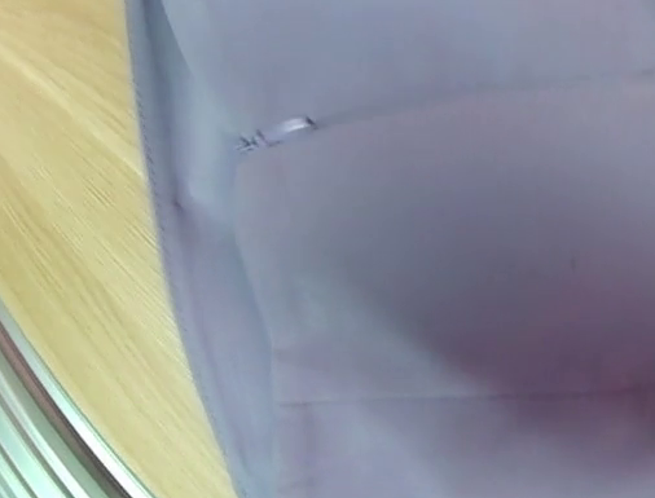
how far is it the spot at x=522, y=106 to the spot at x=84, y=254
1) 6.4 in
2) 3.5 in
3) 1.9 in
4) 11.7 in
1
the camera and the spot at x=84, y=254 more than 20 in apart?
1) No
2) Yes
1
Could you figure out which of the spot at x=222, y=324 and the spot at x=631, y=296 is farther away?
1) the spot at x=631, y=296
2) the spot at x=222, y=324
2
closer to camera: the spot at x=646, y=405 or the spot at x=244, y=314?
1) the spot at x=646, y=405
2) the spot at x=244, y=314
1
I'm checking: the spot at x=592, y=183 further than 2.7 in from the camera?
1) Yes
2) No
1
